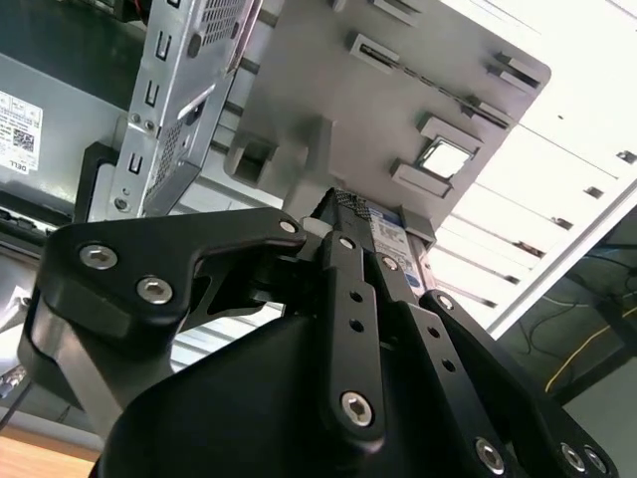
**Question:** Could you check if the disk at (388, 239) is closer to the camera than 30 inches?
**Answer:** yep

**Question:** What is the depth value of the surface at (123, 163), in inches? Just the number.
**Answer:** 7.8

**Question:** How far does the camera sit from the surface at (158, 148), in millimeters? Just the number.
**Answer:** 194

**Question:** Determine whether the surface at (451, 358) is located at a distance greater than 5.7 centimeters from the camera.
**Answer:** yep

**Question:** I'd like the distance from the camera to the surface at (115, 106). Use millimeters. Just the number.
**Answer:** 196

